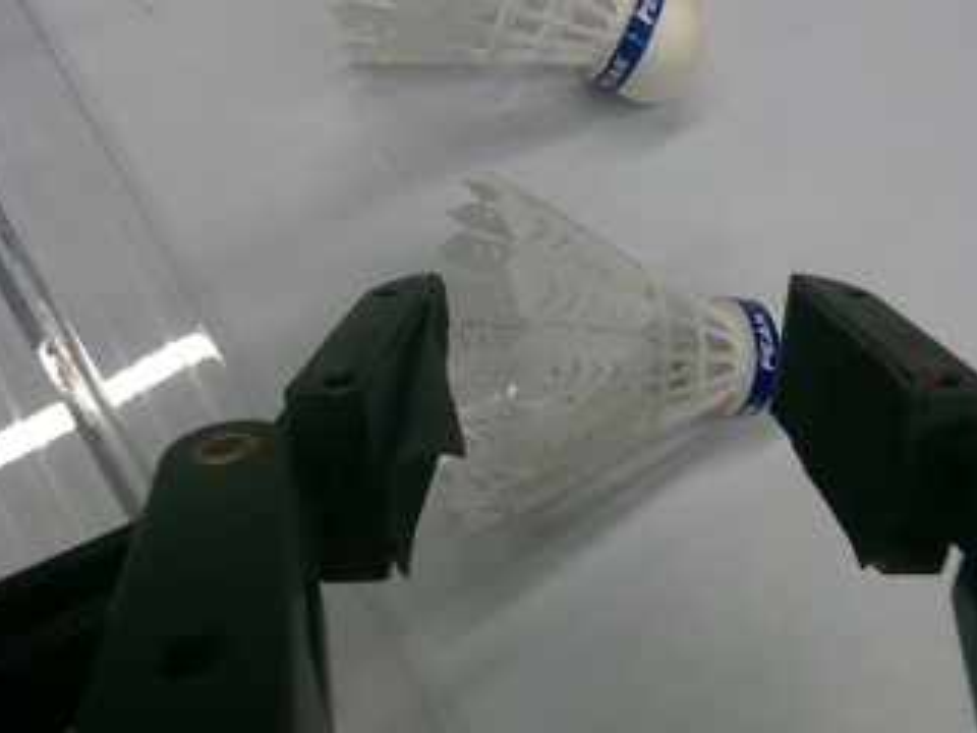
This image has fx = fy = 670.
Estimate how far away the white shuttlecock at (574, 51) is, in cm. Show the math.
Actual span ≈ 7.8 cm
Edge pixels: (352, 51), (700, 51)
Span in the image = 700 - 352 = 348 px
Distance from the camera = focal length · actual span / span in the image = 670 · 7.8 / 348 = 15.0 cm
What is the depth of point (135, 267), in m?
0.15
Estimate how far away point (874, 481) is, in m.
0.09
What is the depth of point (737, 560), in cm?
15.2
